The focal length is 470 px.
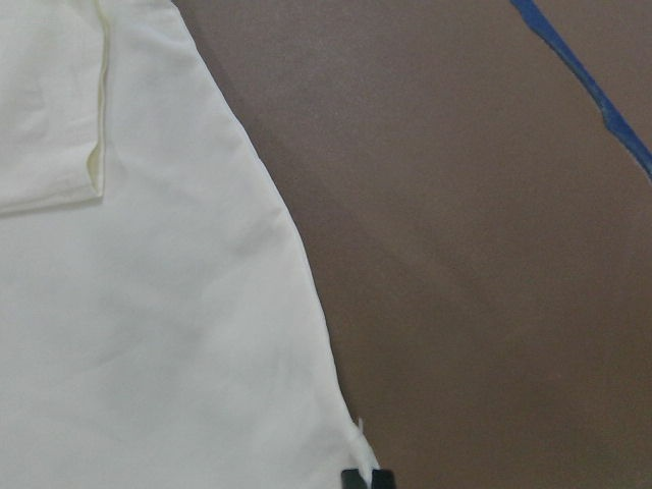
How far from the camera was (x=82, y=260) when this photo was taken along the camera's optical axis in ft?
0.784

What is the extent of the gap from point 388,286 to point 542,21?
15.9 cm

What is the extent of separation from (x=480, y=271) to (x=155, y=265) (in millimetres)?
157

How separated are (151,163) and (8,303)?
3.95 inches

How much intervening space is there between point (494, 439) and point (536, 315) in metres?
0.058

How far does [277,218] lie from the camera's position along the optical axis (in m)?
0.231

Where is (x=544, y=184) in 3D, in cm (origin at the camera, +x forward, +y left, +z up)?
(22.4, -10.3, 2.8)

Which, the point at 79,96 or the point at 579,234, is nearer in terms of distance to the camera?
the point at 579,234

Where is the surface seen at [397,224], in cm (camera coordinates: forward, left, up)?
(22.8, -3.4, 0.9)

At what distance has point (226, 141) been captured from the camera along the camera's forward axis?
0.243 m

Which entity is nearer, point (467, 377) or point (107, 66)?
point (467, 377)

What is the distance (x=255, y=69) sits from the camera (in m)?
0.253

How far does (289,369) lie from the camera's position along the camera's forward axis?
0.708ft

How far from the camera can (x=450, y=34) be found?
0.246 metres

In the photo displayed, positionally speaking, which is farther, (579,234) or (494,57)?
(494,57)

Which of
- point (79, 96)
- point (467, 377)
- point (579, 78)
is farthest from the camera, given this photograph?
point (79, 96)

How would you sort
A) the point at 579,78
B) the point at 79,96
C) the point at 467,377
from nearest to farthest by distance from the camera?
the point at 467,377, the point at 579,78, the point at 79,96

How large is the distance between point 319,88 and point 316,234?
7.9cm

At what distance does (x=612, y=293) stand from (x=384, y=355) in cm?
10.6

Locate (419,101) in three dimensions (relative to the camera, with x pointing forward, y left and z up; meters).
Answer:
(0.240, -0.047, 0.072)

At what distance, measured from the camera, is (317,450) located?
0.202 metres

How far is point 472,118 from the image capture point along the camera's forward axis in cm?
23.5

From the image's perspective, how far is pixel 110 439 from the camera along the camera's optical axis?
0.219 metres
